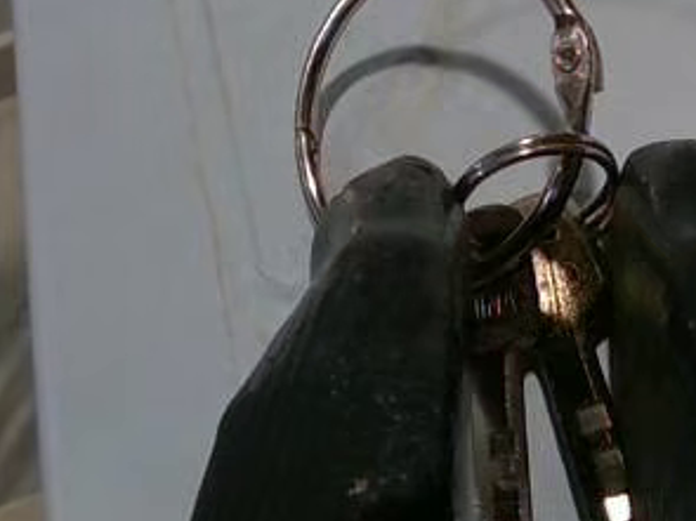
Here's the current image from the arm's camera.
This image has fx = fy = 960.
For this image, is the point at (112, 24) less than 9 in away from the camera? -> Yes.
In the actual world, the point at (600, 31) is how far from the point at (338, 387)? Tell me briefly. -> About 3.0 in apart.
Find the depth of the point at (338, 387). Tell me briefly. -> Maybe 2.6 in.
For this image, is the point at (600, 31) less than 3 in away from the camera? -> No.
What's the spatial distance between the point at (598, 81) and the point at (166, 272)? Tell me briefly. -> Just about 2.3 in.
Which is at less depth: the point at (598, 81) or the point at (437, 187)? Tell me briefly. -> The point at (437, 187) is in front.
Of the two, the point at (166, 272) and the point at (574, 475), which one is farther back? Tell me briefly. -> I think the point at (166, 272).
